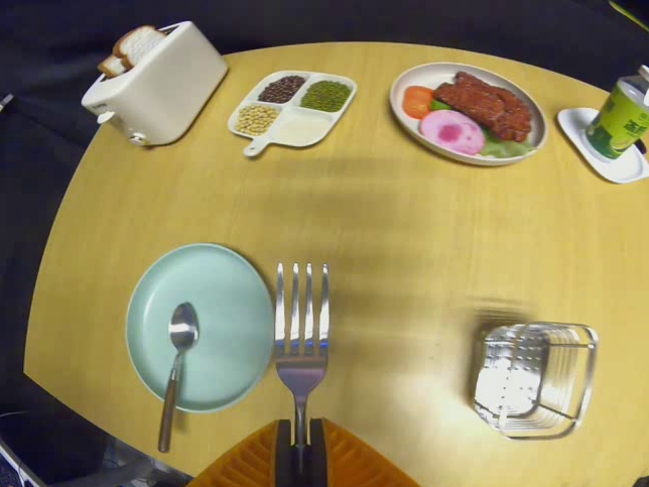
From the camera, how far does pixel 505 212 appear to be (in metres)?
0.334

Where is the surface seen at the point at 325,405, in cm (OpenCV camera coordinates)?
(0.2, 18.8, 29.8)

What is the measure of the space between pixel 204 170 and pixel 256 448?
446 mm

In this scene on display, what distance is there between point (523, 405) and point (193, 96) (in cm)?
66.9

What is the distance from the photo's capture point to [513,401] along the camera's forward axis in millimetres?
254

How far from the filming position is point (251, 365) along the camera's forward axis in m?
0.322

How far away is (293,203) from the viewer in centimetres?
39.7

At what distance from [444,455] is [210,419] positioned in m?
0.270

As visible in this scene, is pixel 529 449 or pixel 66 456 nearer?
pixel 529 449

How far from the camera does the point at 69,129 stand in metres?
0.760

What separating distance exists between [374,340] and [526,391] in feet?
0.575

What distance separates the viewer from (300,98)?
0.455m

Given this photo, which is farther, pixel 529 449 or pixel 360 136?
pixel 360 136

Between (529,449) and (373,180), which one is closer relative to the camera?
(529,449)

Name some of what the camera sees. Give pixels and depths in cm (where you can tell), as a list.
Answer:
- fork (301, 323)
- pale green plate (226, 282): 36.5 cm
- green bottle (624, 113)
- bare wooden table (417, 232): 34.7 cm
- white toaster (160, 86): 40.2 cm

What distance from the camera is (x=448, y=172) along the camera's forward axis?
0.370m

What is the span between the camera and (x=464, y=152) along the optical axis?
14.28 inches

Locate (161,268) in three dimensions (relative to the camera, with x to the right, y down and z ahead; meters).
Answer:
(-0.203, 0.030, 0.378)
